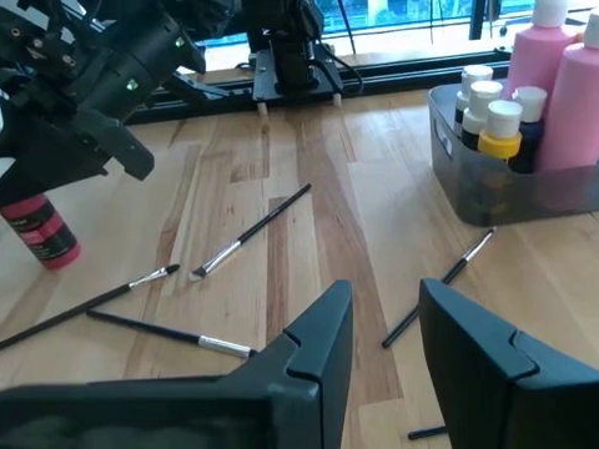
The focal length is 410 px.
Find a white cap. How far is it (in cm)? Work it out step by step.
Position in the image: (529, 95)
Edge pixels: (522, 121), (532, 86)
Apparent span = √((532 − 522)² + (121 − 86)²) = 36 px
Real span ≈ 2.9 cm
Depth = focal length × real span ÷ apparent span = 410 × 2.9 ÷ 36 = 33.0 cm
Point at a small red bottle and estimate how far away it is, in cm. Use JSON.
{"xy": [34, 218], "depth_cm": 33.0}
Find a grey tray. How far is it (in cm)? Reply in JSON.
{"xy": [497, 197], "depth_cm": 34.2}
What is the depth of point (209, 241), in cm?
37.6
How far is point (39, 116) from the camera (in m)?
0.294
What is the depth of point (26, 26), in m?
0.263
